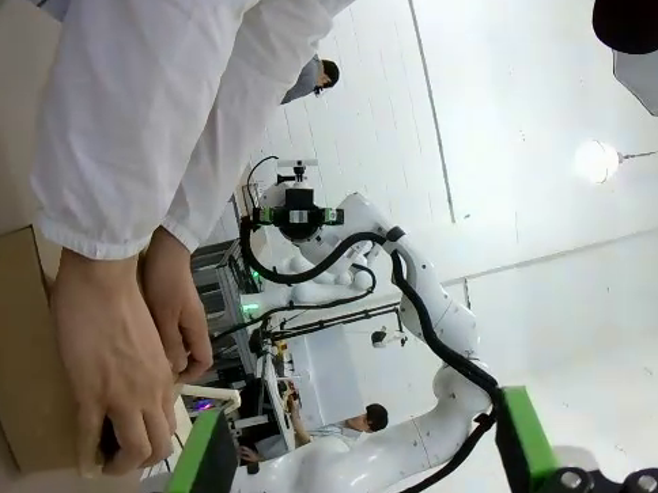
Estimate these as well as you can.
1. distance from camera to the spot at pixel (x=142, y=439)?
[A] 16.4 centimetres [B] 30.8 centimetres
[B]
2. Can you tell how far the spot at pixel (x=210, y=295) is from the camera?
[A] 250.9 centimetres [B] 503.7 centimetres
[A]
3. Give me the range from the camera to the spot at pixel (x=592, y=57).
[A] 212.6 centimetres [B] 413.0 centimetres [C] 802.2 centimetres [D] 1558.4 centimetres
[B]
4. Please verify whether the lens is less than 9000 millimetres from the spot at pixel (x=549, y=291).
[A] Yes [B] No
[A]
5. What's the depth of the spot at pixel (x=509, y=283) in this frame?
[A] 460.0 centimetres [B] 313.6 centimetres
[A]
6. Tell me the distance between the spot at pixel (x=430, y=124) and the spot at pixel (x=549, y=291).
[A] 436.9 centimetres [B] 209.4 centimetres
[B]
